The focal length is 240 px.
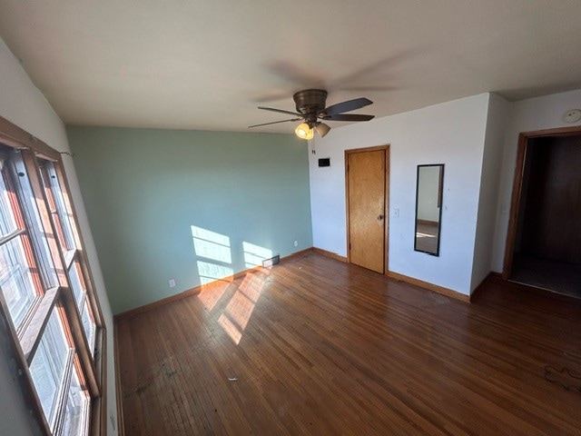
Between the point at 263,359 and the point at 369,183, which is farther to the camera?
the point at 369,183

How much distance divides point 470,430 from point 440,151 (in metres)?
2.71

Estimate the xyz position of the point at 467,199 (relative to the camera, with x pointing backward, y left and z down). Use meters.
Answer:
(-2.88, -2.11, -0.22)

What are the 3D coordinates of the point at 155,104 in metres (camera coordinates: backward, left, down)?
(-2.21, 1.23, -1.04)

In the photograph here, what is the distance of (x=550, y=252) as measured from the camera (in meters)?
3.99

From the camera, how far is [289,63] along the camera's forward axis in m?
1.58

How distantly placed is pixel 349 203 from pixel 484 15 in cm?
315

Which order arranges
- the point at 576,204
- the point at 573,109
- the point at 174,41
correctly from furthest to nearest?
the point at 576,204 → the point at 573,109 → the point at 174,41

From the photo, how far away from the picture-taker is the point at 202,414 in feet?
6.23

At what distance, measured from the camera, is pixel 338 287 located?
365 cm

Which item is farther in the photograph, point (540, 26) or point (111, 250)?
point (111, 250)

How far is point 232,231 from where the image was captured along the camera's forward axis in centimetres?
399

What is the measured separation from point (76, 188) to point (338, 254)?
3.96 m

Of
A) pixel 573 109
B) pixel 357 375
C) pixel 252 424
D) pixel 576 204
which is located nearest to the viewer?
pixel 252 424

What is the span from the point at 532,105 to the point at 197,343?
4.84 m

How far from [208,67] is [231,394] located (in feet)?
8.24

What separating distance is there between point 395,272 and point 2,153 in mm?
4156

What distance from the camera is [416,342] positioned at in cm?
245

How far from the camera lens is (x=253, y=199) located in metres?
4.18

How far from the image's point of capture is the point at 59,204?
76.0 inches

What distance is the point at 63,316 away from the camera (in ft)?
4.41

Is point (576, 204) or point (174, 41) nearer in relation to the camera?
point (174, 41)

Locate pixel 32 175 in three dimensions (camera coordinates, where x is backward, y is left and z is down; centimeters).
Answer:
(-125, 133, -22)
